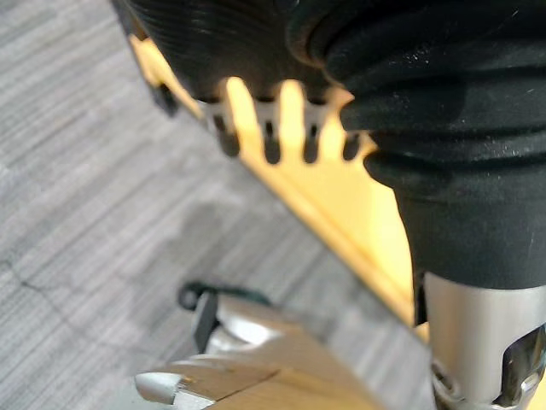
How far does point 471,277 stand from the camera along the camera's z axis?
6.1 centimetres

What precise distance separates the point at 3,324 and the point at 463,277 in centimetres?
64.8

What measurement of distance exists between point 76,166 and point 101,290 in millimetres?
240

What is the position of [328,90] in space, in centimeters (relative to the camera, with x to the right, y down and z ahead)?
(1.9, -5.0, 10.4)

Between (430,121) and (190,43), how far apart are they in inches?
2.77

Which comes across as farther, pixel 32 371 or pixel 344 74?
pixel 32 371

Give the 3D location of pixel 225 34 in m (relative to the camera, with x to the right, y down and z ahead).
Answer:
(-0.016, -0.051, 0.074)

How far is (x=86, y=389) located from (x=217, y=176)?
440 millimetres

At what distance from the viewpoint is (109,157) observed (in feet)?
1.678

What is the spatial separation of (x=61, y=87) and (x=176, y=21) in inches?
25.05

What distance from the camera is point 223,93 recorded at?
11.2 cm

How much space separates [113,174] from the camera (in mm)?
507

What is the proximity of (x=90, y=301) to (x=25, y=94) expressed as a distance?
0.421m

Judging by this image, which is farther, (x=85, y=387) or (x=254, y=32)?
(x=85, y=387)

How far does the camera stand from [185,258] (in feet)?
1.659

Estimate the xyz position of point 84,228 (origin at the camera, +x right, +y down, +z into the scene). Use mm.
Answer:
(-363, 29, 479)

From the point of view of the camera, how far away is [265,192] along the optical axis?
22.37 inches

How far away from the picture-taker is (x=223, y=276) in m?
0.514

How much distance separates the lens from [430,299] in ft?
0.238

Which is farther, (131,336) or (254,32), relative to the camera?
(131,336)

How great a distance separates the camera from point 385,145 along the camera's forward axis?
0.228 ft
